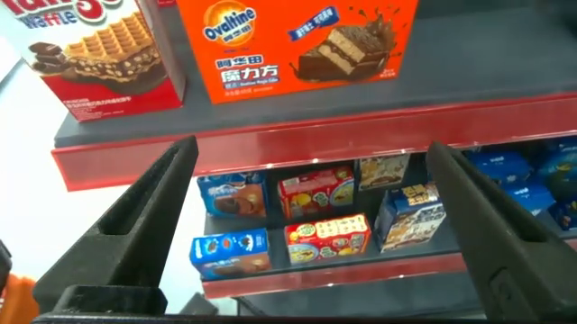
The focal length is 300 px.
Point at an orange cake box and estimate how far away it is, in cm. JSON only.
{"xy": [297, 45], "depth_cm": 23.6}
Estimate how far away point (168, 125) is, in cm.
25.9
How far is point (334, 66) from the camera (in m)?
0.254
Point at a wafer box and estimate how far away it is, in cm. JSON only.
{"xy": [99, 54], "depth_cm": 22.5}
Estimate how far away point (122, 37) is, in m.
0.218
